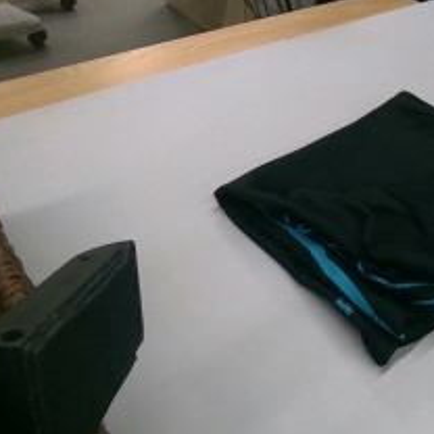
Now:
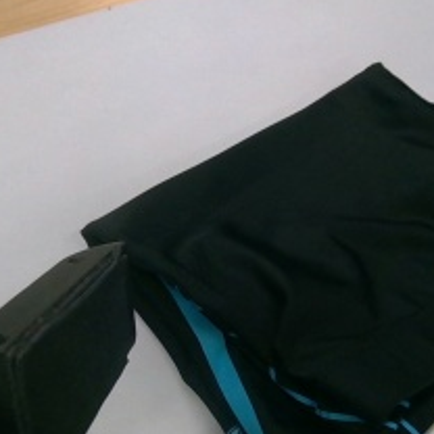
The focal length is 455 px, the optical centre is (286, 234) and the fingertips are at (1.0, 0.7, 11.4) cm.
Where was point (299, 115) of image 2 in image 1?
[353, 125]
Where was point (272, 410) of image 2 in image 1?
[364, 284]
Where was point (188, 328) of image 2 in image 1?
[300, 244]
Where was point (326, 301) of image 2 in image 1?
[391, 224]
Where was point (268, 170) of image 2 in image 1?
[336, 156]
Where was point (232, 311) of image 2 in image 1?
[331, 228]
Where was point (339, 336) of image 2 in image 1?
[402, 242]
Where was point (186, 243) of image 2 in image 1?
[292, 193]
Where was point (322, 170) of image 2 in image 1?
[374, 156]
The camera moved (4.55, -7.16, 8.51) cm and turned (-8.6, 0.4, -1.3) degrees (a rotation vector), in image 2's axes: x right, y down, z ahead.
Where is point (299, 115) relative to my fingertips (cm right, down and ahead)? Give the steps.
In image 1: (353, 125)
Lens distortion: small
Without the rotation = (353, 125) rotated by (8.6, -0.4, 1.3) degrees = (356, 51)
Shift in y = 51 − 115 = -64 px
Pixels from centre = 51 − 234 = -183 px
Depth = (focal length × move down − pixels from centre × move ahead) ÷ shift = (455 × (-7.16) − (-183) × 8.51) ÷ (-64) = (-3257.8 − (-1557.33)) ÷ (-64) = -1700.47 ÷ (-64) = 26.6 cm
Right of the camera = (x − centre x) × depth ÷ focal length = (299 − 286) × 26.6 ÷ 455 = 0.8 cm
Down from the camera = (y − centre y) × depth ÷ focal length = (115 − 234) × 26.6 ÷ 455 = -7.0 cm
Offset = (right, down, depth) − fingertips = (0.8, -7.0, 26.6) − (1.0, 0.7, 11.4) = (-0.2, -7.7, 15.2) cm
Between the fingers? no
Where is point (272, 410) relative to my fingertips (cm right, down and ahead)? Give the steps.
In image 1: (364, 284)
Lens distortion: small
Without the rotation = (364, 284) rotated by (8.6, -0.4, 1.3) degrees = (360, 217)
Shift in y = 217 − 410 = -193 px
Pixels from centre = 217 − 234 = -17 px
Depth = (focal length × move down − pixels from centre × move ahead) ÷ shift = (455 × (-7.16) − (-17) × 8.51) ÷ (-193) = (-3257.8 − (-144.67)) ÷ (-193) = -3113.13 ÷ (-193) = 16.1 cm
Right of the camera = (x − centre x) × depth ÷ focal length = (272 − 286) × 16.1 ÷ 455 = -0.5 cm
Down from the camera = (y − centre y) × depth ÷ focal length = (410 − 234) × 16.1 ÷ 455 = 6.2 cm
Offset = (right, down, depth) − fingertips = (-0.5, 6.2, 16.1) − (1.0, 0.7, 11.4) = (-1.5, 5.5, 4.7) cm
Between the fingers? no
